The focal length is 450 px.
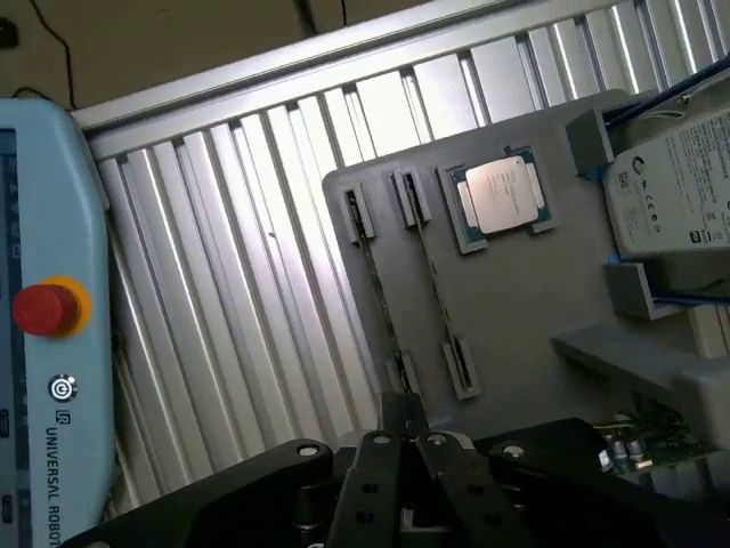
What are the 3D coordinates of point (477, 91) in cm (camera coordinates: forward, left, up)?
(29.8, -7.6, 12.5)

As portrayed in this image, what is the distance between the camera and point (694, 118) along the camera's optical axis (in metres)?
0.200

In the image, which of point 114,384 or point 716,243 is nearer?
point 716,243

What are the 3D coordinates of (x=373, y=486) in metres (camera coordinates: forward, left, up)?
(0.087, -0.002, -0.040)

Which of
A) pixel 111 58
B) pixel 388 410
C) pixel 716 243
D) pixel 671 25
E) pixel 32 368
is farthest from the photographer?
pixel 111 58

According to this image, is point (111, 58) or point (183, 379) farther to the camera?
point (111, 58)

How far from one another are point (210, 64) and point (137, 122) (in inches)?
38.07

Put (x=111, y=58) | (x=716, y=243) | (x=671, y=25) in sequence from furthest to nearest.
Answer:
(x=111, y=58) > (x=671, y=25) > (x=716, y=243)

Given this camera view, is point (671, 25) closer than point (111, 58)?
Yes

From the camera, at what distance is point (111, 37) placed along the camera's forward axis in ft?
3.748

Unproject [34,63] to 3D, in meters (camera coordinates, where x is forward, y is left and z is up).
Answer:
(1.150, 0.853, 0.558)

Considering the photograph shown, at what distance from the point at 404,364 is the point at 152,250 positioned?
18.6 cm

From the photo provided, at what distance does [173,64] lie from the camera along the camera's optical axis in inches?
44.79

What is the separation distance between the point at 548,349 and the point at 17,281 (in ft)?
1.095

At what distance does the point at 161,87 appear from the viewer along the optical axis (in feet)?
0.971

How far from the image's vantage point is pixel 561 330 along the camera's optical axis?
292 millimetres

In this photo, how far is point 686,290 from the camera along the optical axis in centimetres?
23.7

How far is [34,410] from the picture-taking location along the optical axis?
270 mm

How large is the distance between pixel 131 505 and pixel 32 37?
1341 millimetres

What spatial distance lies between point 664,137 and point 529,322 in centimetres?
12.9

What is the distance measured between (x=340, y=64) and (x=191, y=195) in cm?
13.3

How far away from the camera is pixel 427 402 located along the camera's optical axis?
11.58 inches

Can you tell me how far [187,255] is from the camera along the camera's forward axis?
0.302 metres
